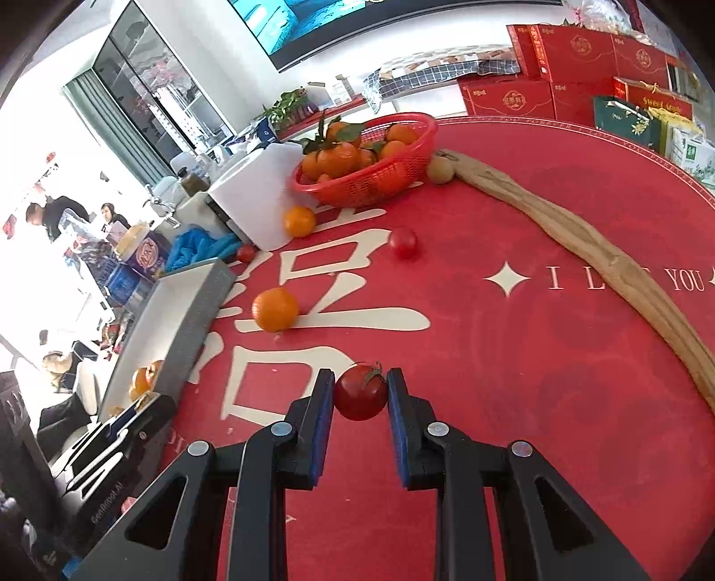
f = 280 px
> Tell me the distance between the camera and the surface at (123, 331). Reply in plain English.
378 millimetres, roughly.
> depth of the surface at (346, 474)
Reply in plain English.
Roughly 126 millimetres from the viewpoint.
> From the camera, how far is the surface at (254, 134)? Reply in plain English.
Looks like 1354 millimetres.
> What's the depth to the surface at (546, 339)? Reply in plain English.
121 millimetres or so.
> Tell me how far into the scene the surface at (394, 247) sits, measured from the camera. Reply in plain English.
Looks like 193 millimetres.
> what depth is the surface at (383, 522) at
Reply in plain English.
103 millimetres or so.
